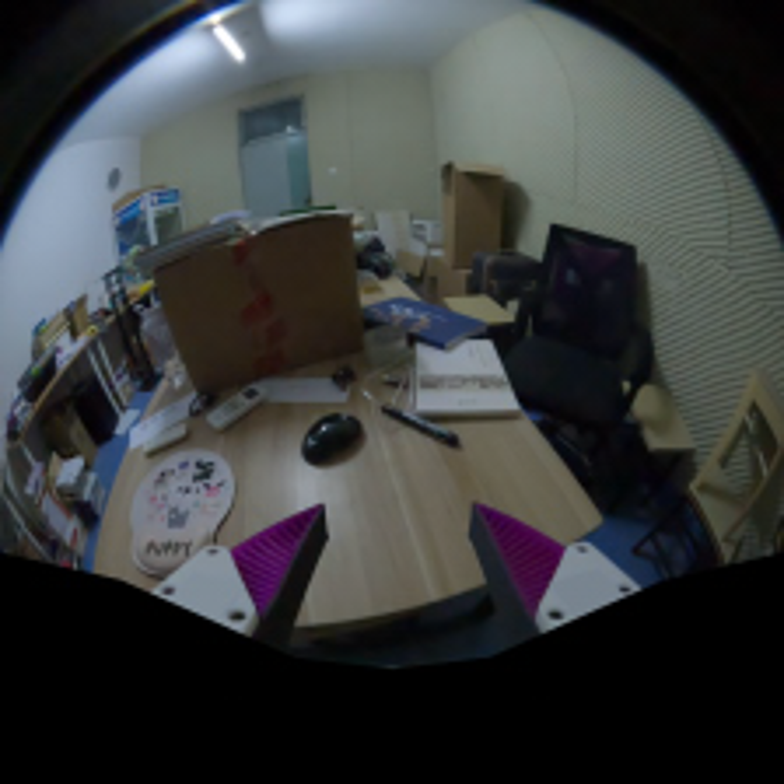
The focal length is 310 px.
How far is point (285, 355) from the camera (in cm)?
64.1
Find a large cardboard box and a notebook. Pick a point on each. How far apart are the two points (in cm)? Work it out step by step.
Large cardboard box: pixel (274, 299), depth ≈ 56.1 cm
Notebook: pixel (470, 379), depth ≈ 56.1 cm
Offset in the image plane ≈ 41.4 cm
Depth offset = 56.1 - 56.1 = 0.0 cm
Distance = √(offset in the image plane² + depth offset²) = √(41.4² + 0.0²) = 41.4 cm
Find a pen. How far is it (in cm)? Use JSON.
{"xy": [411, 421], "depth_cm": 49.1}
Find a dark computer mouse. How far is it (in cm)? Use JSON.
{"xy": [334, 435], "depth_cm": 45.2}
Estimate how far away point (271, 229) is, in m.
0.485
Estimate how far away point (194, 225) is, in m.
2.888
